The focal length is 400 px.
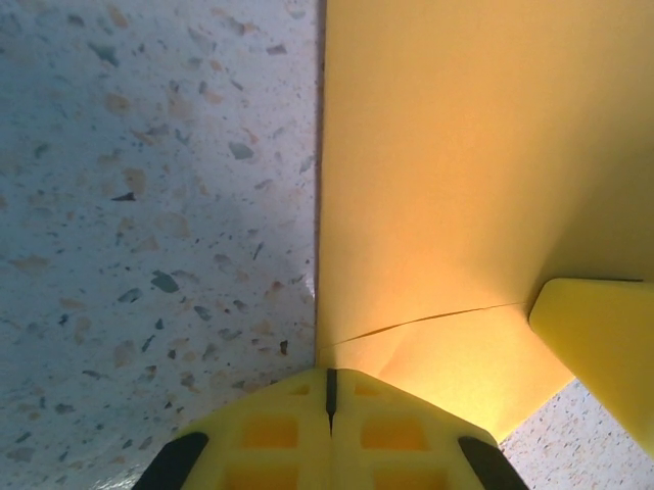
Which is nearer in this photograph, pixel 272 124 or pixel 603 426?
pixel 272 124

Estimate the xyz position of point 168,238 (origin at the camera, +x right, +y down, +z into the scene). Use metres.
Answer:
(-0.027, -0.001, 0.067)

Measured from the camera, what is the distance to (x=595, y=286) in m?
0.10

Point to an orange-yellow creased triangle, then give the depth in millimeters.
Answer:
(460, 153), 89 millimeters

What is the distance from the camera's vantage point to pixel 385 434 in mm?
71

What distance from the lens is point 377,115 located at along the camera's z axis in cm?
7.7

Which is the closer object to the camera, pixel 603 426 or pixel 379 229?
pixel 379 229

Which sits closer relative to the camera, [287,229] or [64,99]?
[64,99]

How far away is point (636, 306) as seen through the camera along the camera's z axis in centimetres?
8.4

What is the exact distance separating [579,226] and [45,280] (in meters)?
0.13

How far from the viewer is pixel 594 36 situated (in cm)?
9.5

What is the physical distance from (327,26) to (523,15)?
0.151 ft

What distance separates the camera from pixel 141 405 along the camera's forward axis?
75mm

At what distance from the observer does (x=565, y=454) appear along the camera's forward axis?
0.567ft

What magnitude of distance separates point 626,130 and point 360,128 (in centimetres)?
8.5

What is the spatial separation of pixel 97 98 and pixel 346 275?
0.06 metres

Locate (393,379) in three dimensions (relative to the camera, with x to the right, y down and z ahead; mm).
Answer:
(17, 35, 103)

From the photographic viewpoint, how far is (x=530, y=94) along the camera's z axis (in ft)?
0.30
